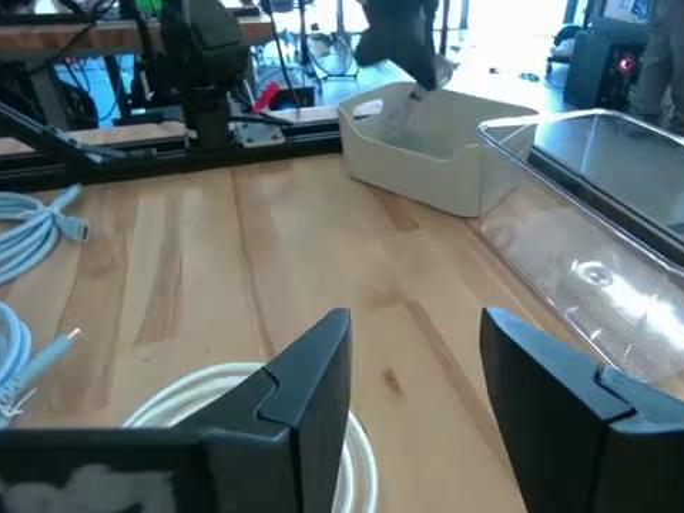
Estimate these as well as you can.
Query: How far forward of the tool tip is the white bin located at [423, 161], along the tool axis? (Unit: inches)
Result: 14.3 in
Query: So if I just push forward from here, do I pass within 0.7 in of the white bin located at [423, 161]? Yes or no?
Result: No
